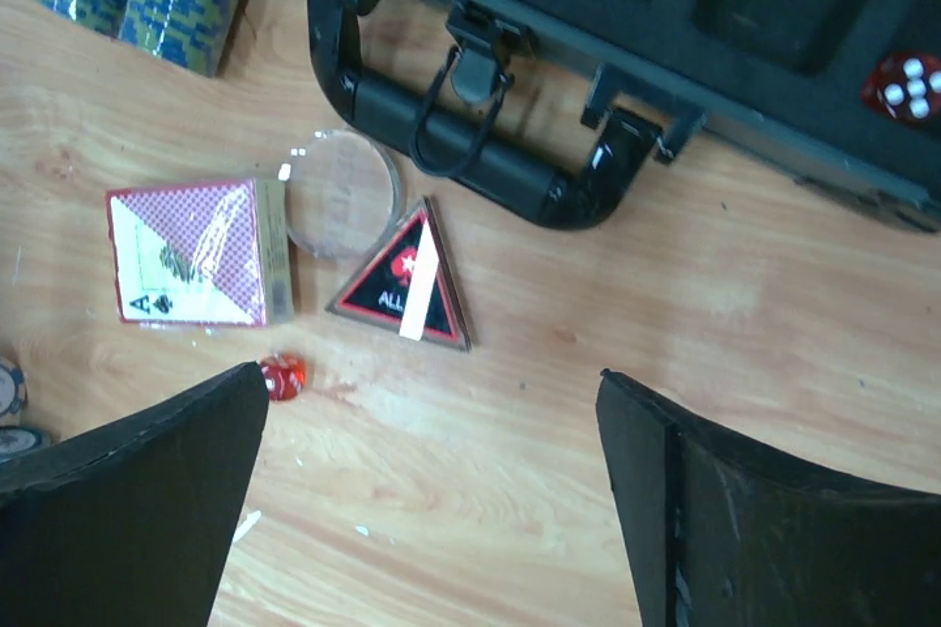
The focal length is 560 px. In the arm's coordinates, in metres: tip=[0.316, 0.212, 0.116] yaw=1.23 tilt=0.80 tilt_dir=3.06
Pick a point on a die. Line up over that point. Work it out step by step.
Die: pixel (908, 84)
Going straight down, the gripper lands at: (498, 327)
Gap right in the picture ≈ 0.127 m
Gap up in the picture ≈ 0.080 m
Picture right, in the arm's axes = (cos(yaw), sin(yaw)) = (cos(1.23), sin(1.23)) = (0.334, 0.942)
Picture up, in the arm's axes = (-sin(yaw), cos(yaw)) = (-0.942, 0.334)
Move = gap right * picture right + gap up * picture up = 0.127 * (0.334, 0.942) + 0.080 * (-0.942, 0.334) = (-0.033, 0.146) m
Goal = tip + move = (0.316, 0.212) + (-0.033, 0.146) = (0.283, 0.358) m
Distance to move = sqrt((-0.033)^2 + 0.146^2) = 0.150 m
Lined up before the move (within 0.02 m)? 0.150 >= 0.02, so no
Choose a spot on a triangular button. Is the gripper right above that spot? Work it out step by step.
Triangular button: pixel (397, 297)
Going straight down, the gripper lands at: (498, 327)
Gap right in the picture ≈ -0.044 m
Gap up in the picture ≈ 0.013 m
Picture right, in the arm's axes = (cos(yaw), sin(yaw)) = (cos(1.23), sin(1.23)) = (0.334, 0.942)
Picture up, in the arm's axes = (-sin(yaw), cos(yaw)) = (-0.942, 0.334)
Move = gap right * picture right + gap up * picture up = -0.044 * (0.334, 0.942) + 0.013 * (-0.942, 0.334) = (-0.027, -0.037) m
Goal = tip + move = (0.316, 0.212) + (-0.027, -0.037) = (0.289, 0.175) m
Distance to move = sqrt((-0.027)^2 + (-0.037)^2) = 0.046 m
Lined up (within 0.02 m)? 0.046 >= 0.02, so no
